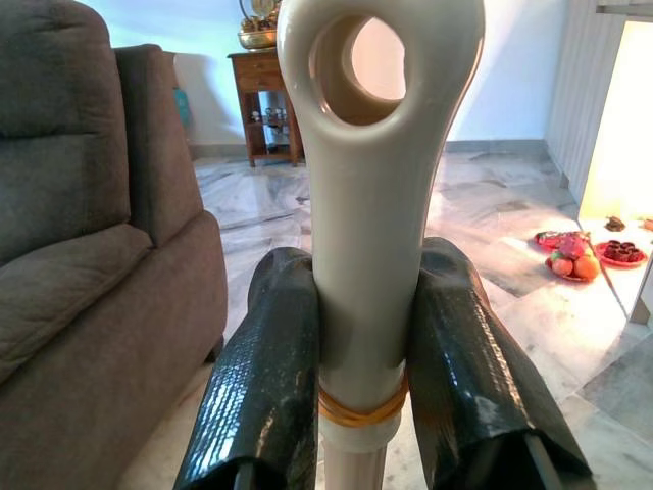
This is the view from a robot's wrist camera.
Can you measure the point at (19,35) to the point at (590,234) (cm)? My estimate is 176.1 centimeters.
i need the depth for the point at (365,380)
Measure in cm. It's about 8.9 centimeters away.
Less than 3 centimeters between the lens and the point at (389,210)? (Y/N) N.
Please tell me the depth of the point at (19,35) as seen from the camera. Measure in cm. Roughly 75.4 centimeters.
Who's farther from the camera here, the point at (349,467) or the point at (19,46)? The point at (19,46) is further.
